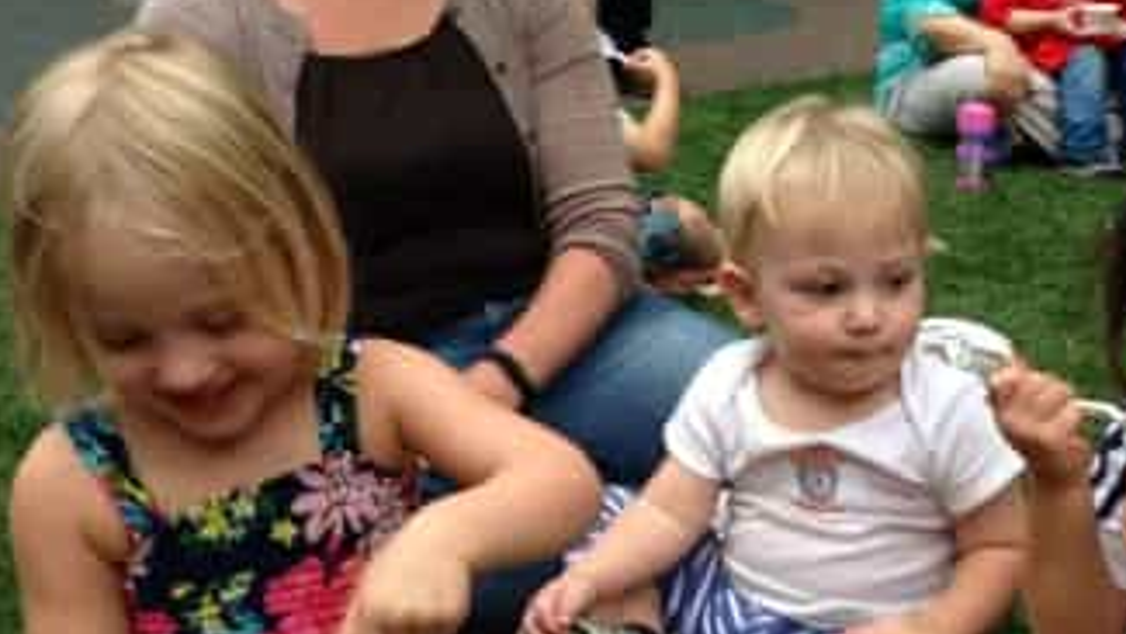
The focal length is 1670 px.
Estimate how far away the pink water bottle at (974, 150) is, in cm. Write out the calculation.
Endpoints: (977, 99), (977, 190)
Real size ≈ 26.6 cm
Size in the image = 190 - 99 = 91 px
Depth = focal length · real size / size in the image = 1670 · 26.6 / 91 = 488.2 cm
